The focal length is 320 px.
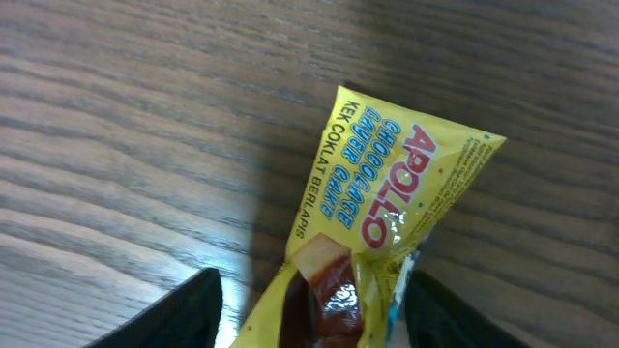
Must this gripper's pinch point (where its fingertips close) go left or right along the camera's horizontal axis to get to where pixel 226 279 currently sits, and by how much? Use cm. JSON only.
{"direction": "left", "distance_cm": 3.2}

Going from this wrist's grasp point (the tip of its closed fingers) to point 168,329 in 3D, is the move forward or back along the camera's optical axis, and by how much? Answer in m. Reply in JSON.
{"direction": "back", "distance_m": 0.032}

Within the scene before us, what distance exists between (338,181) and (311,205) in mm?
12

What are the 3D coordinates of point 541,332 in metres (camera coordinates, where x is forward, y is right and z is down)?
(0.119, 0.088, 0.060)

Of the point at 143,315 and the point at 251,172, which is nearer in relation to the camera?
the point at 143,315

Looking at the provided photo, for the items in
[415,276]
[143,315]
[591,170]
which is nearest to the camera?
[143,315]

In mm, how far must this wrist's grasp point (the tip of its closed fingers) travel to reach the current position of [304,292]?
3

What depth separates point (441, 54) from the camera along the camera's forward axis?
120 mm

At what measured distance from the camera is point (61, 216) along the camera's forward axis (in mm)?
121

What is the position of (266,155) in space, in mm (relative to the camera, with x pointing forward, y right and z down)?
(120, -17, -7)

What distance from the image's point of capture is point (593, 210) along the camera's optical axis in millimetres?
119

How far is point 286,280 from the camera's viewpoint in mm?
97

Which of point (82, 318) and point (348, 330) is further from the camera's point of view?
point (82, 318)

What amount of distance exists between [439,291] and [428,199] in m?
0.025

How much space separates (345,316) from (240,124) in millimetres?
77

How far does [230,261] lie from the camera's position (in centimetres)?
12.0

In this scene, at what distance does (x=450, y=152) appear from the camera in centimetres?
9.2

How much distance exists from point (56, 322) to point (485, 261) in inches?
6.57

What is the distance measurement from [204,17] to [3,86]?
83mm

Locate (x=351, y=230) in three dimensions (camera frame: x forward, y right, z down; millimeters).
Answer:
(89, 11, 16)

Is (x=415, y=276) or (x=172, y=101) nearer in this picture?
(x=415, y=276)

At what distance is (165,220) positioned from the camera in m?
0.120

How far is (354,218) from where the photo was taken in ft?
0.295

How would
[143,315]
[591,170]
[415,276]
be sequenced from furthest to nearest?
[591,170] → [415,276] → [143,315]

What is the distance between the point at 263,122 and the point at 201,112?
0.024 m

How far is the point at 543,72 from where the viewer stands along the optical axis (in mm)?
120

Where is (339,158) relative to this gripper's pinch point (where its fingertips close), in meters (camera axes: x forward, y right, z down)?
(0.003, 0.010, -0.039)
